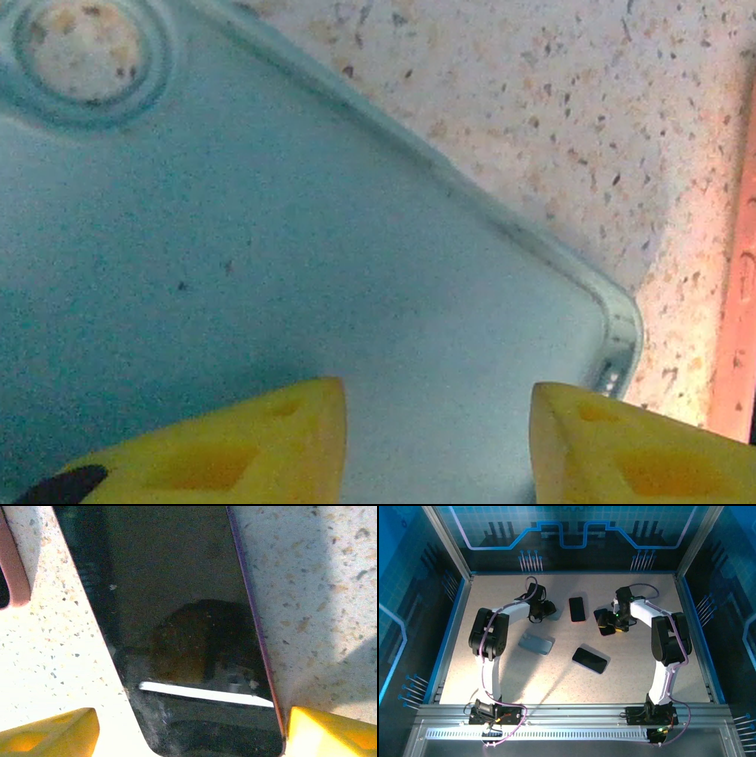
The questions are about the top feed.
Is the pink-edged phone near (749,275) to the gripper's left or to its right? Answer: Right
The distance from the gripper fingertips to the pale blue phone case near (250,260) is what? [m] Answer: 0.039 metres
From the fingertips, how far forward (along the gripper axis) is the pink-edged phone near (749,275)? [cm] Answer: 5.4 centimetres
